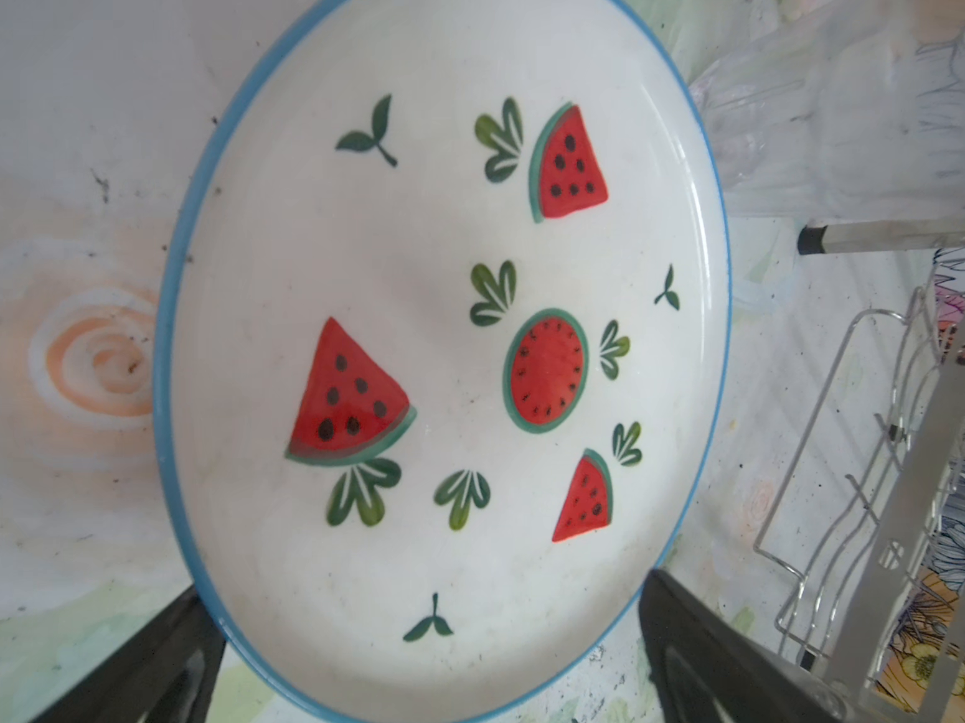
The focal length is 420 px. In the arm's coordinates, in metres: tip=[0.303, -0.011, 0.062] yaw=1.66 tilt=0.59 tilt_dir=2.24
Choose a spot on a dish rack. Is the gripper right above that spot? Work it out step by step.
Dish rack: pixel (918, 465)
Going straight down, the gripper lands at: (383, 537)
Error right in the picture ≈ 0.238 m
Error up in the picture ≈ -0.010 m (as if seen from straight overhead; perspective puts the point's pixel above the landing spot)
Picture right, in the arm's axes = (cos(yaw), sin(yaw)) = (cos(1.66), sin(1.66)) = (-0.089, 0.996)
Picture up, in the arm's axes = (-sin(yaw), cos(yaw)) = (-0.996, -0.089)
Move = error right × picture right + error up × picture up = 0.238 × (-0.089, 0.996) + (-0.010) × (-0.996, -0.089) = (-0.011, 0.238) m
New position = tip + move = (0.303, -0.011) + (-0.011, 0.238) = (0.292, 0.227) m
Length of the move = √((-0.011)² + 0.238²) = 0.238 m
Lined up (within 0.02 m)? 0.238 ≥ 0.02, so no
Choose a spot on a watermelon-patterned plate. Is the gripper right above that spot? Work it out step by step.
Watermelon-patterned plate: pixel (445, 317)
Going straight down, the gripper lands at: (383, 537)
Error right in the picture ≈ 0.020 m
Error up in the picture ≈ 0.057 m
Picture right, in the arm's axes = (cos(yaw), sin(yaw)) = (cos(1.66), sin(1.66)) = (-0.089, 0.996)
Picture up, in the arm's axes = (-sin(yaw), cos(yaw)) = (-0.996, -0.089)
Move = error right × picture right + error up × picture up = 0.020 × (-0.089, 0.996) + 0.057 × (-0.996, -0.089) = (-0.059, 0.015) m
New position = tip + move = (0.303, -0.011) + (-0.059, 0.015) = (0.244, 0.004) m
Length of the move = √((-0.059)² + 0.015²) = 0.061 m
Lined up (within 0.02 m)? 0.061 ≥ 0.02, so no
